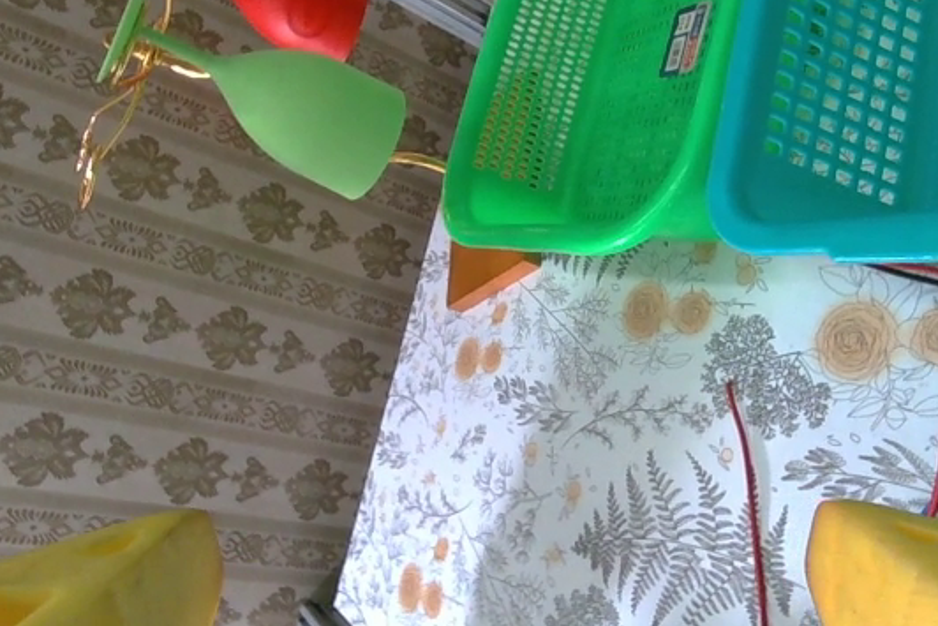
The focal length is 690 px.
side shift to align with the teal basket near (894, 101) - Right 185 millimeters.
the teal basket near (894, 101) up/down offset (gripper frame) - Up 10 millimeters.
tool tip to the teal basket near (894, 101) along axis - 257 millimeters.
